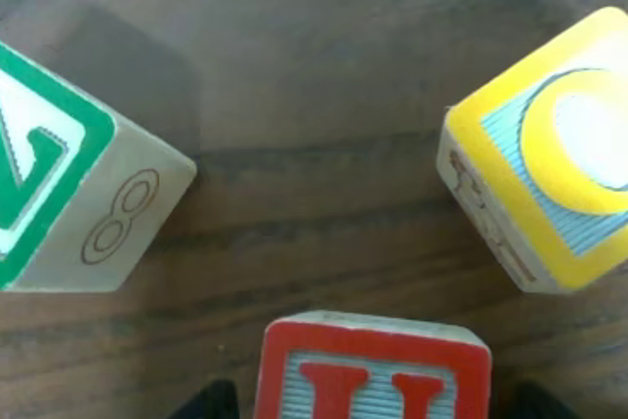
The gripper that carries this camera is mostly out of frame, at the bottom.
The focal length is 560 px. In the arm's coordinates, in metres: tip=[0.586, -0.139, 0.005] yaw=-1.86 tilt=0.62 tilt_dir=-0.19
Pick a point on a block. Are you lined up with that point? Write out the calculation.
Block: pixel (35, 183)
Going straight down, the gripper lands at: (362, 412)
Error right in the image ≈ -0.046 m
Error up in the image ≈ 0.034 m
Image right, in the arm's axes = (cos(yaw), sin(yaw)) = (cos(-1.86), sin(-1.86)) = (-0.285, -0.958)
Image up, in the arm's axes = (-sin(yaw), cos(yaw)) = (0.958, -0.285)
Move = error right · image right + error up · image up = -0.046 · (-0.285, -0.958) + 0.034 · (0.958, -0.285) = (0.046, 0.034) m
New position = tip + move = (0.586, -0.139) + (0.046, 0.034) = (0.632, -0.105) m
Length of the move = √(0.046² + 0.034²) = 0.057 m
Lined up (within 0.02 m)? 0.057 ≥ 0.02, so no
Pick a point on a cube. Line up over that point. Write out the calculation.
Cube: pixel (373, 383)
Going straight down, the gripper lands at: (362, 412)
Error right in the image ≈ 0.003 m
Error up in the image ≈ 0.007 m
Image right, in the arm's axes = (cos(yaw), sin(yaw)) = (cos(-1.86), sin(-1.86)) = (-0.285, -0.958)
Image up, in the arm's axes = (-sin(yaw), cos(yaw)) = (0.958, -0.285)
Move = error right · image right + error up · image up = 0.003 · (-0.285, -0.958) + 0.007 · (0.958, -0.285) = (0.006, -0.005) m
New position = tip + move = (0.586, -0.139) + (0.006, -0.005) = (0.592, -0.144) m
Length of the move = √(0.006² + (-0.005)²) = 0.008 m
Lined up already (within 0.02 m)? 0.008 < 0.02, so yes
